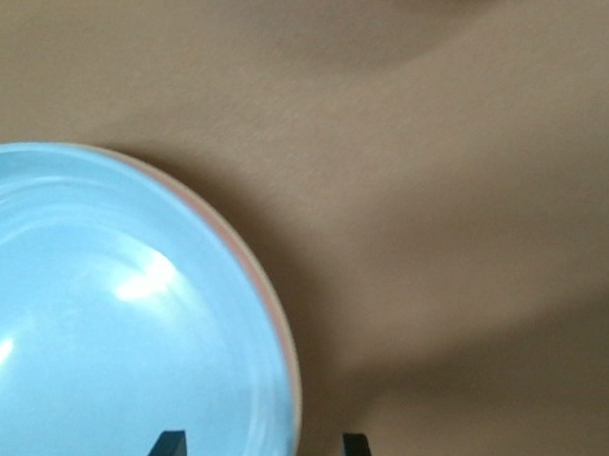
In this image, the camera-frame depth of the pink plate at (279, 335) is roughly 7.3 inches.
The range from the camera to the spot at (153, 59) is 8.8 inches.
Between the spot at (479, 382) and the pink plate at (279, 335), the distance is 3.4 inches.
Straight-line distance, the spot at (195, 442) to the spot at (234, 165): 4.6 inches.
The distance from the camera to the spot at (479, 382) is 8.2 inches.
